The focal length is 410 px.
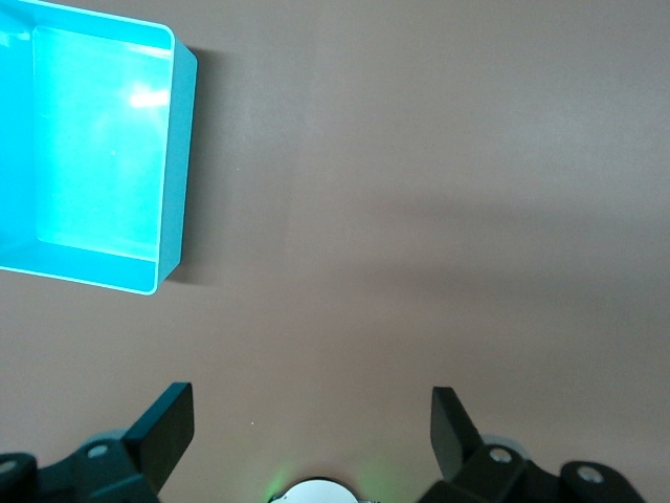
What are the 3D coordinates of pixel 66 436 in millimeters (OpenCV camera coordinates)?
(-467, 309, 690)

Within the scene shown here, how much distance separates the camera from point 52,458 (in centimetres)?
70.1

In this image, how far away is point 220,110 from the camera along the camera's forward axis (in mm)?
565

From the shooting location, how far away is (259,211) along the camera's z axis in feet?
1.959

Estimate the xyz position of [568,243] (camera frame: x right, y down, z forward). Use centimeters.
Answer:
(34.4, -1.8, 60.2)

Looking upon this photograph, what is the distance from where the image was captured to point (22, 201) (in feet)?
1.911

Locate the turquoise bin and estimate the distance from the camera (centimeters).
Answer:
[176,158], 53.0 centimeters

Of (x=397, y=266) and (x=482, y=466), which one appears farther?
(x=397, y=266)

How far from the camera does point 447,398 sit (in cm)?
13.7

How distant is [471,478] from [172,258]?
55.2cm

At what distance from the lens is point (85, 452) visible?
0.106 m

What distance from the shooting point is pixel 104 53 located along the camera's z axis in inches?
21.61

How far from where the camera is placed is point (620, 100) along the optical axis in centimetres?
55.5

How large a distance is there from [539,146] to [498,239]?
0.466 feet

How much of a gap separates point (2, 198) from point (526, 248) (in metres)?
0.750

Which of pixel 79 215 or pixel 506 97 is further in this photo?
pixel 79 215

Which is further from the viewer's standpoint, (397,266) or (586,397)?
(586,397)

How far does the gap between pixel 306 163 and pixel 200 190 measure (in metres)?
0.160
